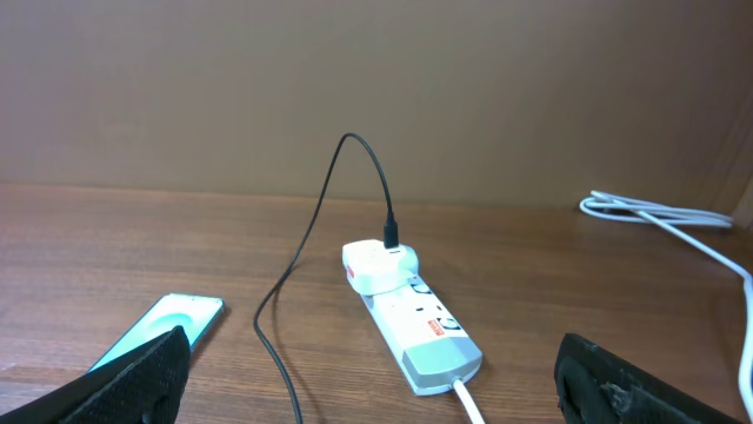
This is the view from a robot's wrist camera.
How far are the tips of the gripper jaws from the phone (mm)? Answer in a sentence.
The Euclidean distance from the gripper fingertips to the phone is 332 mm.
